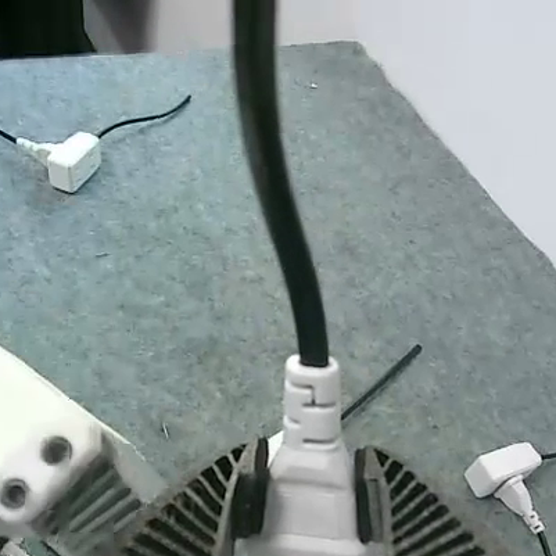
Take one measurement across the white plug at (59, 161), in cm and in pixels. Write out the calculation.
Physical size ≈ 3.5 cm
Opposite edges: (58, 144), (62, 190)
Apparent size = √((62 - 58)² + (190 - 144)²) = 46 px
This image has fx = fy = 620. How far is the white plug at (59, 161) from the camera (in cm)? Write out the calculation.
Distance from the camera = focal length × physical size / apparent size = 620 × 3.5 / 46 = 47.2 cm
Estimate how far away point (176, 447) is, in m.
0.399
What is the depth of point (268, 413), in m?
0.430
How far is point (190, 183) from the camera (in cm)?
52.9
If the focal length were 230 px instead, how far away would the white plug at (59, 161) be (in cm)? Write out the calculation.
Distance from the camera = focal length × physical size / apparent size = 230 × 3.5 / 46 = 17.5 cm
